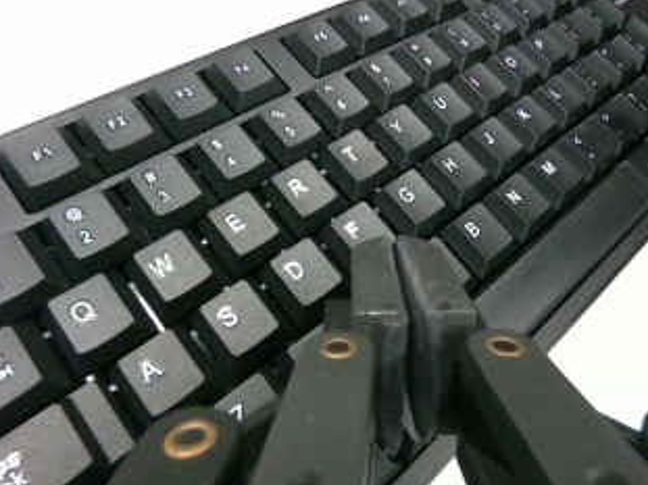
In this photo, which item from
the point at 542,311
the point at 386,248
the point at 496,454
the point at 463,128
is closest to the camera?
the point at 496,454

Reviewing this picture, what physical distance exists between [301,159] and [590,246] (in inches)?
3.50

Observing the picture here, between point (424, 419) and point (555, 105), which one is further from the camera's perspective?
point (555, 105)

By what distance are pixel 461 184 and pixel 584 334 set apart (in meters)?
0.062

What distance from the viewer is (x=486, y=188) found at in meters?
0.134

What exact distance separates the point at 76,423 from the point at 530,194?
0.127 meters

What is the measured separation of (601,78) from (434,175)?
3.42 inches

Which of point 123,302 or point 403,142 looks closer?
point 123,302

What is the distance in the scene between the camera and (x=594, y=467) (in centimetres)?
4.6

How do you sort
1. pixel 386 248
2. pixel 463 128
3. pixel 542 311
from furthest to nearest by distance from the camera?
1. pixel 463 128
2. pixel 542 311
3. pixel 386 248

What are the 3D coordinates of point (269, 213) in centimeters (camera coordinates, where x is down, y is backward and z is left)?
(-0.7, -11.6, 1.3)

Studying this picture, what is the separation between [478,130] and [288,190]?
65 mm

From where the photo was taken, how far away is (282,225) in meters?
0.119

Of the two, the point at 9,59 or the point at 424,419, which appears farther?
the point at 9,59

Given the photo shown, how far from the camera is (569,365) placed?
13.0 cm

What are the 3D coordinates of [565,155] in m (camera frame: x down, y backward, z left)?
(-0.028, -0.140, -0.078)

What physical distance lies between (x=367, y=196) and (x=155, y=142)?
5.8 cm

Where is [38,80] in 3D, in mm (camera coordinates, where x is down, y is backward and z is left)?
(-52, -150, 91)

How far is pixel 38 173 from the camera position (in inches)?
4.30

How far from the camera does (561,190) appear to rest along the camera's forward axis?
13.3 centimetres

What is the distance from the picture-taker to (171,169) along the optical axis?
0.380 ft

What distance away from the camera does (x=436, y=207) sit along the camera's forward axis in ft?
0.404

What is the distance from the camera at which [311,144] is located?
0.418ft
